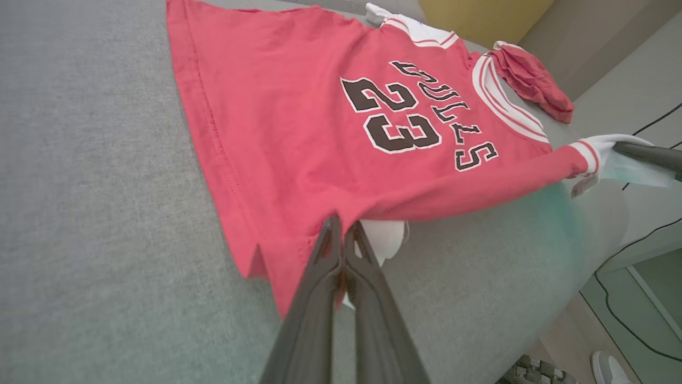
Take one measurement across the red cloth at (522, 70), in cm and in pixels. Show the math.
Actual size ≈ 19.2 cm
Edges: (495, 44), (570, 118)
Apparent size = √((570 - 495)² + (118 - 44)²) = 105 px
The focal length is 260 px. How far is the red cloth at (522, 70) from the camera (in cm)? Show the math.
Distance from the camera = focal length × actual size / apparent size = 260 × 19.2 / 105 = 47.5 cm
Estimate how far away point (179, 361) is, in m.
0.117
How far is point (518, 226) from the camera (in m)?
0.260
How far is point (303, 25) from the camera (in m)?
0.270
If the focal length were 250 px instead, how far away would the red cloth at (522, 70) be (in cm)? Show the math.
Distance from the camera = focal length × actual size / apparent size = 250 × 19.2 / 105 = 45.7 cm
